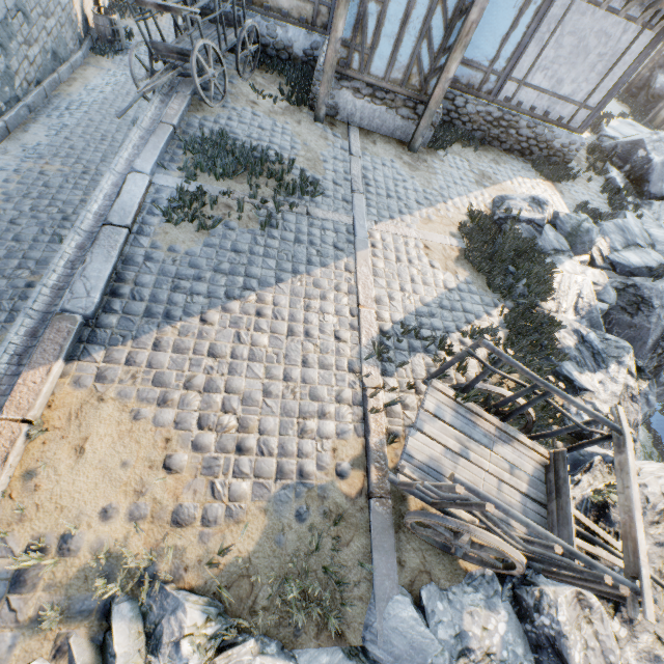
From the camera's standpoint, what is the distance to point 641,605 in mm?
2590

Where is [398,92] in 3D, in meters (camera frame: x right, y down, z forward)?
(1.66, -5.95, 8.26)

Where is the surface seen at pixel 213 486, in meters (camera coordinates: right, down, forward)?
(-1.34, 1.73, 3.74)

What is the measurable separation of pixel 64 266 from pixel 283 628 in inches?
206

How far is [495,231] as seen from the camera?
24.7ft

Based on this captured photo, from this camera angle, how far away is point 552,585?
378 cm

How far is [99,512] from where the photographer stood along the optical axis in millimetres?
3365

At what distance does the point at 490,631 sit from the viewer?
3547 mm

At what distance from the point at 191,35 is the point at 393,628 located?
10.2 metres

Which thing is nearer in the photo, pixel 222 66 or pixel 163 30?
pixel 222 66

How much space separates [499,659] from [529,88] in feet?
40.6

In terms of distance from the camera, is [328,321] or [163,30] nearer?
[328,321]

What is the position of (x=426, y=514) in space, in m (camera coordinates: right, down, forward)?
(0.95, 1.82, 3.33)

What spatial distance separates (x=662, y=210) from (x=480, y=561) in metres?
12.6

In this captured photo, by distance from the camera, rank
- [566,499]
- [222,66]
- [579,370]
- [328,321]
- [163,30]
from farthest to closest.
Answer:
[163,30], [222,66], [579,370], [328,321], [566,499]

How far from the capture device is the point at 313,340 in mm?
5070

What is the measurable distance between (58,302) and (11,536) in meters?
2.66

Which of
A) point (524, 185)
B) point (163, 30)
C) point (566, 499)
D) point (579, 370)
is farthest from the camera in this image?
point (163, 30)

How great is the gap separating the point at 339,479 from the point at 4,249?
22.4 feet

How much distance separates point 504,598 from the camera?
3.77m

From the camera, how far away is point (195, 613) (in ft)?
9.86

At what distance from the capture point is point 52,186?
7234mm

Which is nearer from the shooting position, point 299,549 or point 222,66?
point 299,549
